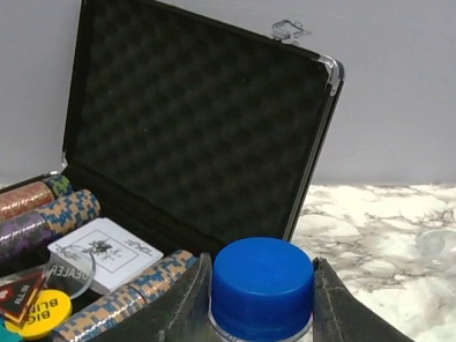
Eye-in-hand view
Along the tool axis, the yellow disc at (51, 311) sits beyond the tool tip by ninety-five millimetres.
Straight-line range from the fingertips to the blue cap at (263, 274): twenty millimetres.
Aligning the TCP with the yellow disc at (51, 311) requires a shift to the left.
